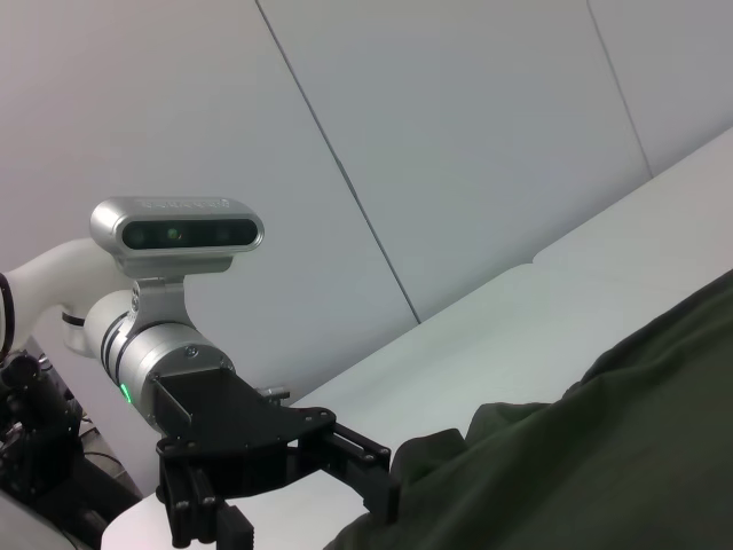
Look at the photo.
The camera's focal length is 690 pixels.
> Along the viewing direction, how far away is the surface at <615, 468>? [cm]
Approx. 45.7 centimeters
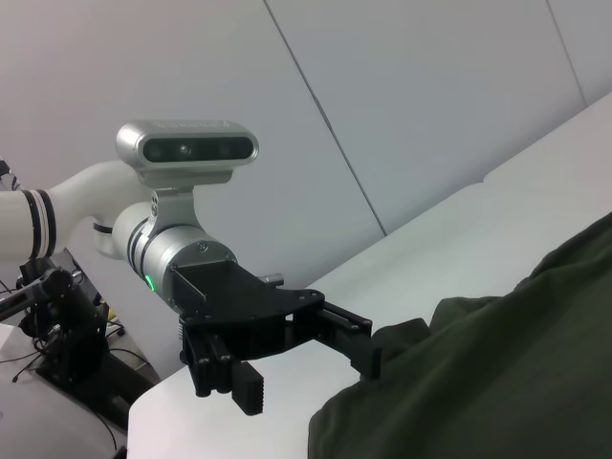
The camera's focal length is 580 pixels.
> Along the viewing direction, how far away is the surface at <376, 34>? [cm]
Approx. 80.9 centimeters
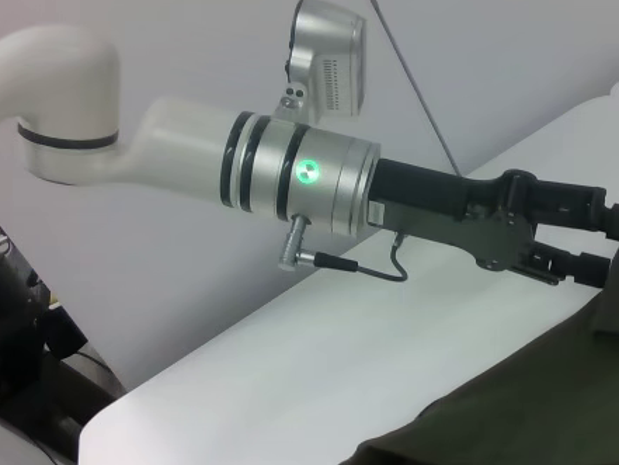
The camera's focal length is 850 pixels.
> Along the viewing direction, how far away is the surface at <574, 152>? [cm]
Approx. 73.9 centimeters
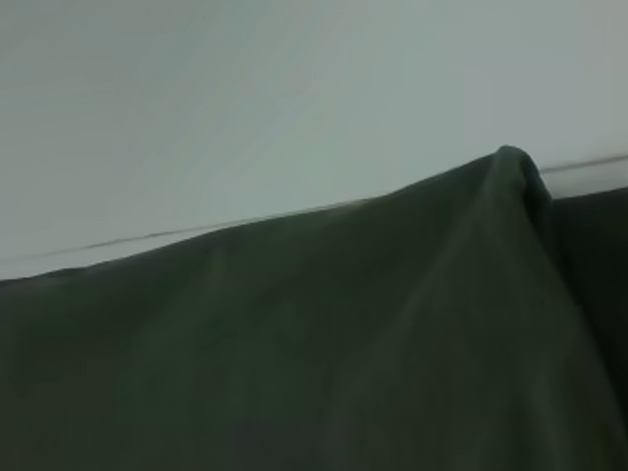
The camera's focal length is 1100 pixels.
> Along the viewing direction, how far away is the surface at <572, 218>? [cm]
Approx. 35.2 centimeters
